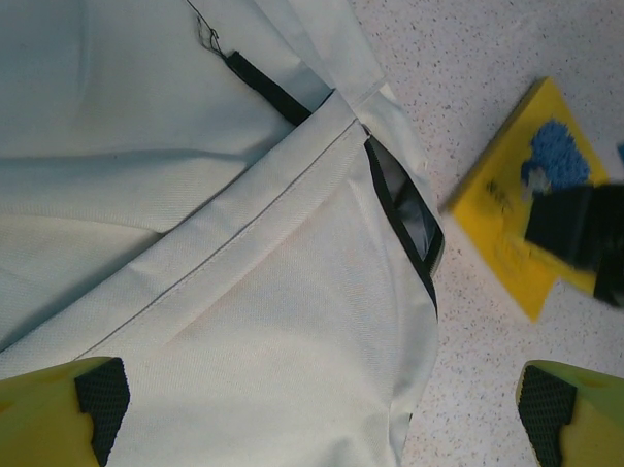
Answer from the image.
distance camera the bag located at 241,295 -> 8.1 inches
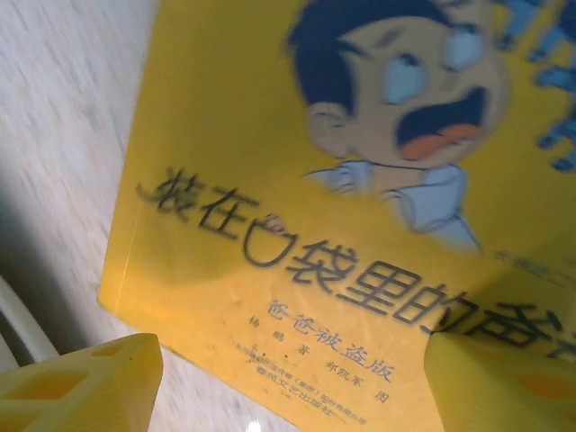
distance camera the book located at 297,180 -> 3.3 inches
